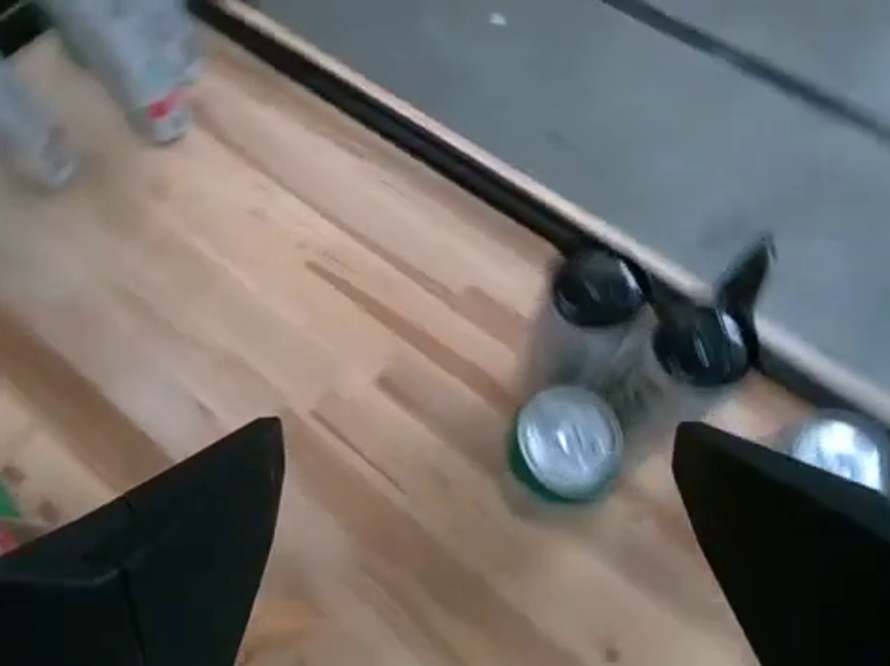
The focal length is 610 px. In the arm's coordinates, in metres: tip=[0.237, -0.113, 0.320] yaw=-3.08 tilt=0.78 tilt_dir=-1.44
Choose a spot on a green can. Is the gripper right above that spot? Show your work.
Green can: pixel (571, 446)
Going straight down, the gripper lands at: (485, 566)
Offset right in the picture ≈ 0.045 m
Offset up in the picture ≈ 0.049 m
Picture right, in the arm's axes = (cos(yaw), sin(yaw)) = (cos(-3.08), sin(-3.08)) = (-0.998, -0.062)
Picture up, in the arm's axes = (-sin(yaw), cos(yaw)) = (0.062, -0.998)
Move = offset right × picture right + offset up × picture up = 0.045 × (-0.998, -0.062) + 0.049 × (0.062, -0.998) = (-0.042, -0.052) m
Goal = tip + move = (0.237, -0.113) + (-0.042, -0.052) = (0.195, -0.165) m
Distance to move = √((-0.042)² + (-0.052)²) = 0.067 m
Lined up (within 0.02 m)? 0.067 ≥ 0.02, so no
